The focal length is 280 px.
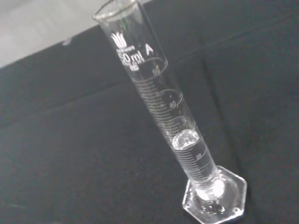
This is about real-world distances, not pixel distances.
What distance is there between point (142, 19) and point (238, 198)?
185 millimetres

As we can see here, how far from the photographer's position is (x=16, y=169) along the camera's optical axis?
0.45 meters

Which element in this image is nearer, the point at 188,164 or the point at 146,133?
the point at 188,164

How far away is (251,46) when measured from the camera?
432 mm

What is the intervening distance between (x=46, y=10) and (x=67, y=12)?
91mm

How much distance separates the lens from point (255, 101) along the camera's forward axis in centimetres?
34.7

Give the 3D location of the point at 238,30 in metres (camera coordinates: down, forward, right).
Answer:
(-0.139, 0.484, 0.147)

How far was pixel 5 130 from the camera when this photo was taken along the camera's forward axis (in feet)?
1.86

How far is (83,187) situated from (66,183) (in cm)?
3.4

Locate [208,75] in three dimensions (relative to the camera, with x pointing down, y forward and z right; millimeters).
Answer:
(-55, 423, 86)

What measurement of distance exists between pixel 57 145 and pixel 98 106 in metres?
0.09

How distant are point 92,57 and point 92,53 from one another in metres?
0.02

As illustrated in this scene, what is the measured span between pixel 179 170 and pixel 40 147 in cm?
26.1

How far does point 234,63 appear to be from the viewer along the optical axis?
0.42 metres

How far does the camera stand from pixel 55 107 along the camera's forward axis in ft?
1.81

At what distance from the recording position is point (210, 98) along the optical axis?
1.257ft

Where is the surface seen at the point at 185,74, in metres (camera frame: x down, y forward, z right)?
(-0.060, 0.450, 0.055)

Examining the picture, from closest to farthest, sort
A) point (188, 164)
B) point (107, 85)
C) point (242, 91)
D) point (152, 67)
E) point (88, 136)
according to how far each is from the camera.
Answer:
1. point (152, 67)
2. point (188, 164)
3. point (242, 91)
4. point (88, 136)
5. point (107, 85)

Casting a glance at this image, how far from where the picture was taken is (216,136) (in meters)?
0.33

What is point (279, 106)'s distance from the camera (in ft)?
1.07

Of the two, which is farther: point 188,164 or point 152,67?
point 188,164

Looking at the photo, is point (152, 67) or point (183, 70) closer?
point (152, 67)

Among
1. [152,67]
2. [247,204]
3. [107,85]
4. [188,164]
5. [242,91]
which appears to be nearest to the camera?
[152,67]
